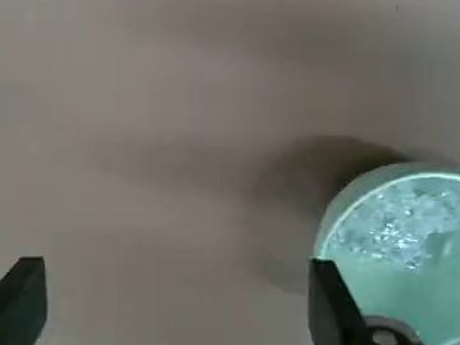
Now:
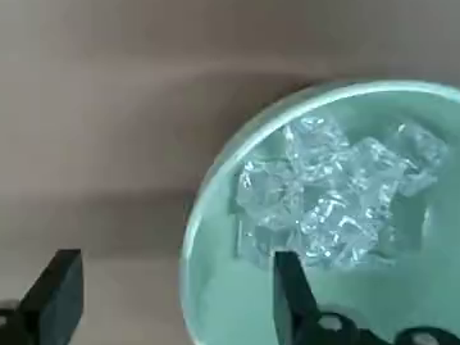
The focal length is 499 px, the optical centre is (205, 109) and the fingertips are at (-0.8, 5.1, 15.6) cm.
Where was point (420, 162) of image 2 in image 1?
[453, 219]
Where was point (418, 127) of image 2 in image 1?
[456, 200]
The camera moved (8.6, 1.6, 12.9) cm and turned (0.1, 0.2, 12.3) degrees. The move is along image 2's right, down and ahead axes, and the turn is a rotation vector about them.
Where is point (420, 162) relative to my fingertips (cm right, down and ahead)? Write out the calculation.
Match in image 1: (453, 219)
Lens distortion: small
Corrected for the turn = (453, 219) rotated by (-0.1, -0.2, -12.3) degrees = (469, 165)
Disparity in x = 469 - 420 = 49 px
Pixels from centre = 469 - 205 = 264 px
Depth = (focal length × move right - pixels from centre × move ahead) / disparity = (499 × 8.6 - 264 × 12.9) / 49 = (4291.4 - 3405.6) / 49 = 885.8 / 49 = 18.1 cm
Right of the camera = (x - centre x) × depth / focal length = (420 - 205) × 18.1 / 499 = 7.8 cm
Down from the camera = (y - centre y) × depth / focal length = (162 - 109) × 18.1 / 499 = 1.9 cm
From the fingertips = (right, down, depth) - fingertips = (7.8, 1.9, 18.1) - (-0.8, 5.1, 15.6) = (8.6, -3.2, 2.5) cm
Would the fingertips close on that exact spot? no
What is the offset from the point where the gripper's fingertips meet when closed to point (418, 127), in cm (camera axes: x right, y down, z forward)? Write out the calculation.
Match in image 1: (456, 200)
Lens distortion: small
Corrected for the turn = (456, 200) rotated by (-0.1, -0.2, -12.3) degrees = (468, 145)
Disparity in x = 468 - 418 = 50 px
Pixels from centre = 468 - 205 = 263 px
Depth = (focal length × move right - pixels from centre × move ahead) / disparity = (499 × 8.6 - 263 × 12.9) / 50 = (4291.4 - 3392.7) / 50 = 898.7 / 50 = 18.0 cm
Right of the camera = (x - centre x) × depth / focal length = (418 - 205) × 18.0 / 499 = 7.7 cm
Down from the camera = (y - centre y) × depth / focal length = (127 - 109) × 18.0 / 499 = 0.6 cm
From the fingertips = (right, down, depth) - fingertips = (7.7, 0.6, 18.0) - (-0.8, 5.1, 15.6) = (8.5, -4.5, 2.4) cm
Would the fingertips close on that exact spot? no
